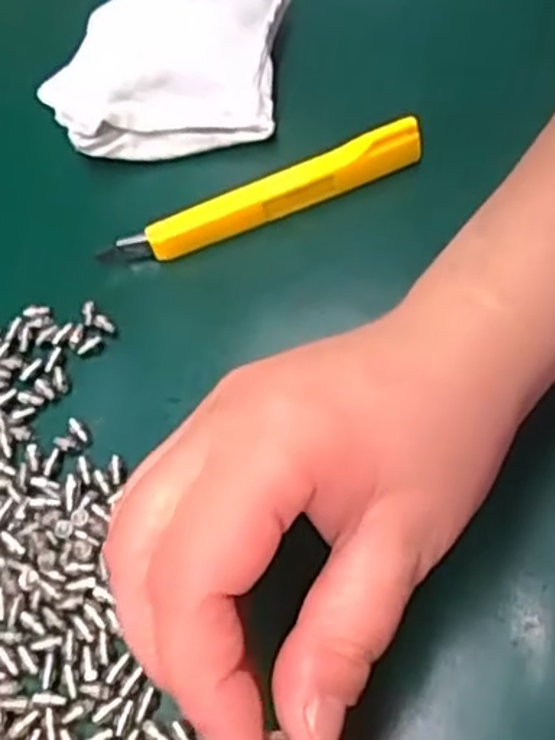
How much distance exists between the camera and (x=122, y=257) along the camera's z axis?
34.7cm

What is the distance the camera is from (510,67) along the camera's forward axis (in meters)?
0.570

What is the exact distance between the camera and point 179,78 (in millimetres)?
362

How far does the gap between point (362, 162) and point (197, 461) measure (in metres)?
0.178

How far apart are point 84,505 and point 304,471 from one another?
12.4cm

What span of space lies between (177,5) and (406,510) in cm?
26.6

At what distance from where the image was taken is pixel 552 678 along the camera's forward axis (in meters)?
0.260

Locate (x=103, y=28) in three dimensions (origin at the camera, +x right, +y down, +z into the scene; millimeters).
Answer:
(-78, -153, 387)

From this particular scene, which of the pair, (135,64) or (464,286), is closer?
(464,286)

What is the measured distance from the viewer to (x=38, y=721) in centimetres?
27.2

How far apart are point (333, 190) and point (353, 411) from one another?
0.169 metres

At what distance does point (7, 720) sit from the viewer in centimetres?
27.3

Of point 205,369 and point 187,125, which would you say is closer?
point 205,369

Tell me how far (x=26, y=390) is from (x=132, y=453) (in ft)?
0.155

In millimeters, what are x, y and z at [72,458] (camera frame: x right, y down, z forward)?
(-70, 30, 311)

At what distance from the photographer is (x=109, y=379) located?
32.8cm

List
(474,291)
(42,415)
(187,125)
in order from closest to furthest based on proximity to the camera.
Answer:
(474,291) < (42,415) < (187,125)

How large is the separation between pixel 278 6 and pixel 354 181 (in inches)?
3.74

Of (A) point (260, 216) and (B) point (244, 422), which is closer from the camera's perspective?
(B) point (244, 422)

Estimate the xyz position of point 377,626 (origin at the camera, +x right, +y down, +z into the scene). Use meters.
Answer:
(0.024, 0.059, 0.209)

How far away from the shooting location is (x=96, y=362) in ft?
1.088

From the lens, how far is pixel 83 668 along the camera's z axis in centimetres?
27.7

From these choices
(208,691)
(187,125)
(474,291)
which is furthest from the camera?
(187,125)
